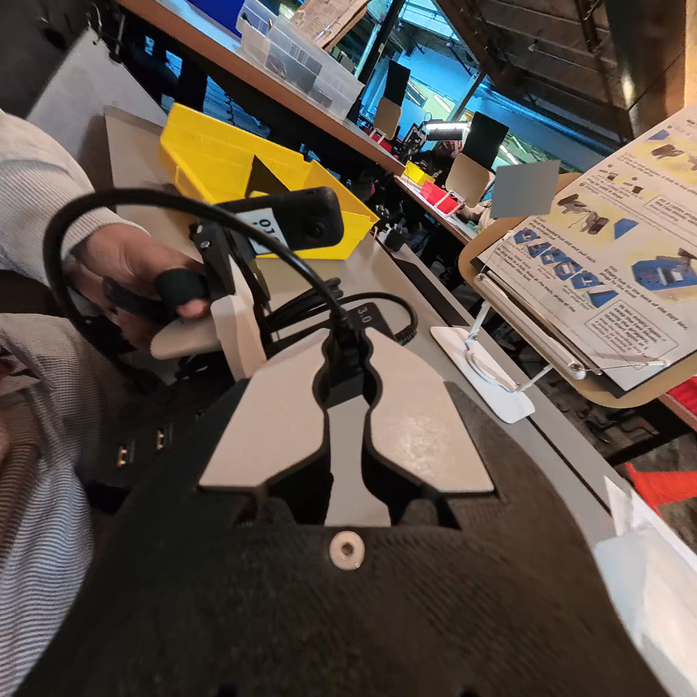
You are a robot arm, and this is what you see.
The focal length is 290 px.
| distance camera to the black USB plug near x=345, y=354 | 13.7 centimeters |
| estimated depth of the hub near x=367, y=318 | 15.6 centimeters |
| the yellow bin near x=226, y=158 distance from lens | 49.1 centimeters |
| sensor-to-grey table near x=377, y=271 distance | 66.1 centimeters |
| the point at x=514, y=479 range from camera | 6.7 centimeters |
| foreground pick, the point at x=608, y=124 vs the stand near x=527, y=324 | The stand near x=527, y=324 |
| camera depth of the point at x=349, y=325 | 13.4 centimeters |
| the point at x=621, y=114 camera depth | 457.8 centimeters |
